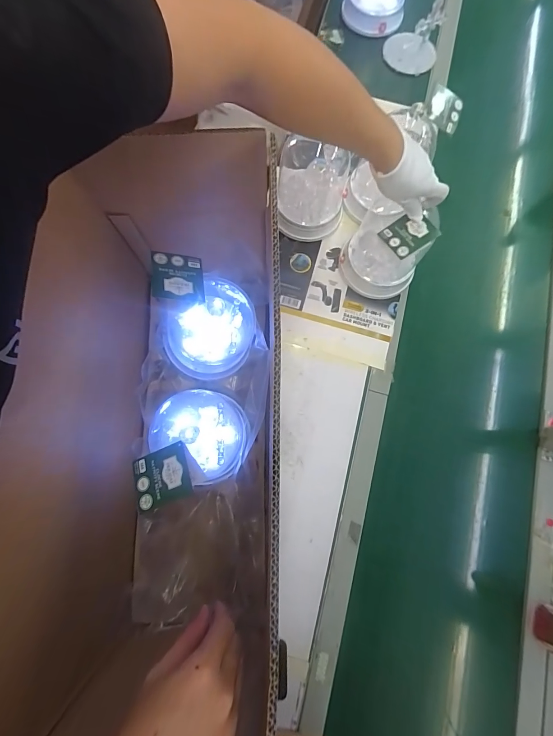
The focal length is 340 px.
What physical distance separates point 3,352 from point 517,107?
120.4 cm

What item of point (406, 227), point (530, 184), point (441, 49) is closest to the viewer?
point (406, 227)

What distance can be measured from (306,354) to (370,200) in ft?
1.129

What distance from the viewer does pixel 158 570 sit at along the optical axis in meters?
0.537

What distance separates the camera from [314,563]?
1.878ft

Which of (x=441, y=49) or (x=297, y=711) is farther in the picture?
(x=441, y=49)

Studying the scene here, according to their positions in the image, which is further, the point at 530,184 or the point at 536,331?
the point at 536,331

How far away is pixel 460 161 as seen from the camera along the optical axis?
0.892 m

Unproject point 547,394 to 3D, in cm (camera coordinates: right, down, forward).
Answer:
(55.7, 5.5, 69.1)

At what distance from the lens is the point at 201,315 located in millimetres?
566

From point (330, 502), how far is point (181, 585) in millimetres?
274

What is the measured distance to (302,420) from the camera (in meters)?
0.640

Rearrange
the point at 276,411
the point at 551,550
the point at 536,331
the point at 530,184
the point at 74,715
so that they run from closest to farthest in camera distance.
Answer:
the point at 276,411 < the point at 74,715 < the point at 551,550 < the point at 530,184 < the point at 536,331

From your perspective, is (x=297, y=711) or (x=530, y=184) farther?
(x=530, y=184)

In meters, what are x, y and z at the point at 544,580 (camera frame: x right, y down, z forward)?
(0.468, 0.372, 0.588)

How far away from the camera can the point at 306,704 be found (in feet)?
1.671

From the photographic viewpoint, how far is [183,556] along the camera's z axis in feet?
1.831

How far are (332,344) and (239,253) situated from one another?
25.6 centimetres

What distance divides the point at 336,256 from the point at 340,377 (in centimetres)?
26.1

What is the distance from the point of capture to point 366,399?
2.146 ft

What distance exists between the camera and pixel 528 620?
0.597 meters

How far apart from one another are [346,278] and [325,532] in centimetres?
49.1

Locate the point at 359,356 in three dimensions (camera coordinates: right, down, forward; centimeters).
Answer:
(16.5, -2.3, 66.9)
